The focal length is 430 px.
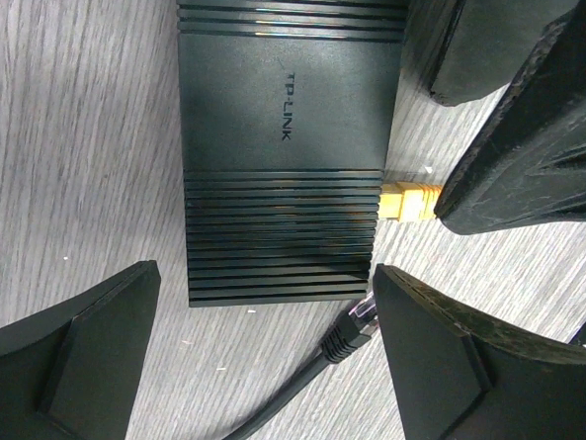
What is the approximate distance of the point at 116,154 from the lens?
14.7cm

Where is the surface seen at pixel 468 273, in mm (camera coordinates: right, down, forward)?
(81, 25, 201)

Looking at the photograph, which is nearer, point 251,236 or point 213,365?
point 251,236

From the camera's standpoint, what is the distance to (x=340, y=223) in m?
0.144

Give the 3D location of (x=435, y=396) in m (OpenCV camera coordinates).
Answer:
(0.031, 0.039, 0.096)

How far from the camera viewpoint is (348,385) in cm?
21.8

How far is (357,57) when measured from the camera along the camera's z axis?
123mm

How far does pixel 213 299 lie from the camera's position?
148mm

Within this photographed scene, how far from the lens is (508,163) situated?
0.095m

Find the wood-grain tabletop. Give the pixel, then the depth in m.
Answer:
(1,127), 0.136 m

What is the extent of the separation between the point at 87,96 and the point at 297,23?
2.90 inches

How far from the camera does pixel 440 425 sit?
0.309 feet

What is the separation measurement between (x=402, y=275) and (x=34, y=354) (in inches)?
3.80

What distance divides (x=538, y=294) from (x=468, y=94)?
0.118 metres

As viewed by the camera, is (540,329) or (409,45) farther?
(540,329)

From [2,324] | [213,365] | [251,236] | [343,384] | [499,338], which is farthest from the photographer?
[343,384]

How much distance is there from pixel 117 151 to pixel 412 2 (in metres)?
0.114

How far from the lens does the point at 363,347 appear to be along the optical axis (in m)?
0.209

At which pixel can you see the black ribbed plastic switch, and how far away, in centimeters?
[284,177], 13.3 centimeters
